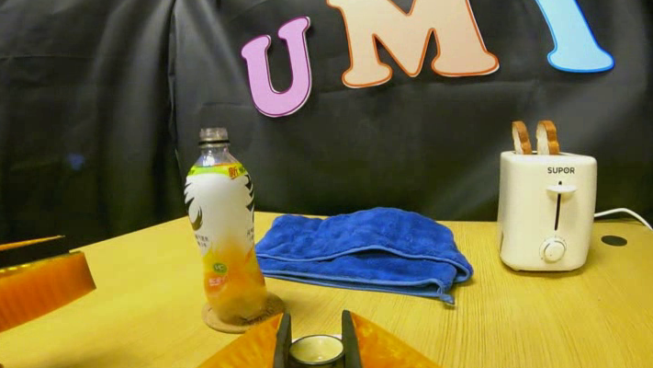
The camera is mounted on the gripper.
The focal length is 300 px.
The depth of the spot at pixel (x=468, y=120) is 551 millimetres.
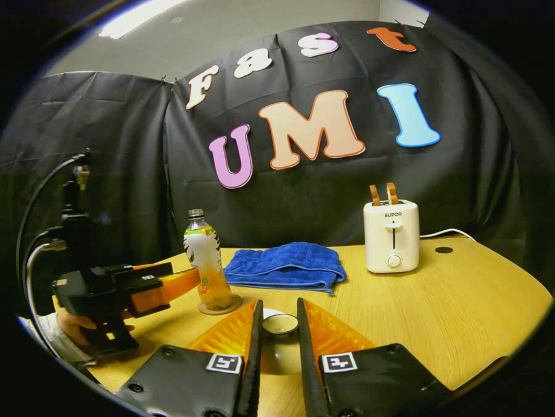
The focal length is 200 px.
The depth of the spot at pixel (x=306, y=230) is 745 millimetres.
